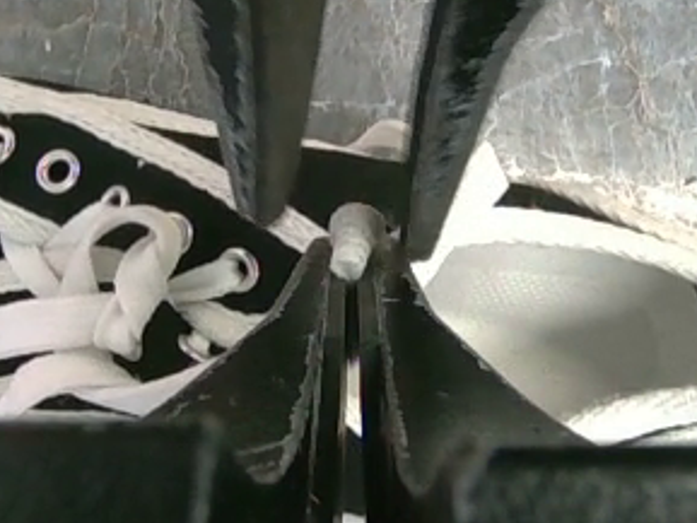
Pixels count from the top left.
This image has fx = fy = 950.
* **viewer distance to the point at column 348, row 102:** 24.7 centimetres
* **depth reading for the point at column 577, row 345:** 20.9 centimetres
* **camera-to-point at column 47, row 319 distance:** 17.2 centimetres
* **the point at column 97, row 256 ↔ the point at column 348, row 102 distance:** 9.2 centimetres
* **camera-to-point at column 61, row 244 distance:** 18.6 centimetres
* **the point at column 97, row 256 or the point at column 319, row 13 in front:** the point at column 319, row 13
